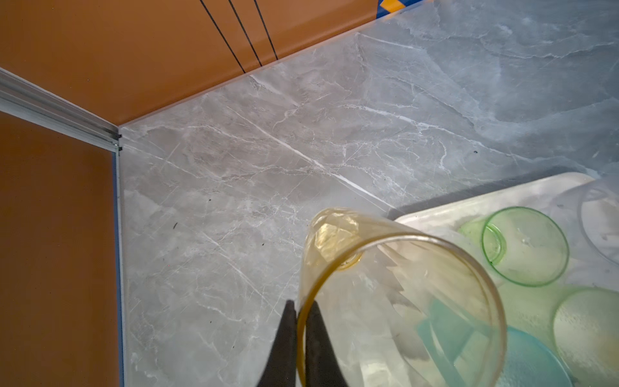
Q1. Please tell me the depth of pixel 137,21 as seen from the camera. (Unit: cm)
A1. 32.2cm

Q2. how far away is pixel 81,239 from the camera in this shot
(Unit: cm)
A2. 39.9cm

Q3. Looking at this photo, what's the depth of pixel 264,111? (Unit: cm)
A3. 40.4cm

Q4. From pixel 137,21, how far is pixel 498,77? (Unit: cm)
A4. 54.9cm

Q5. Going by depth from the camera, is pixel 498,77 the nearer one relative to pixel 105,338?
A5. Yes

Q6. In this picture, how far from the camera is pixel 142,101? (Unit: cm)
A6. 45.6cm

Q7. Quick one: depth of pixel 404,36? (Unit: cm)
A7. 37.6cm

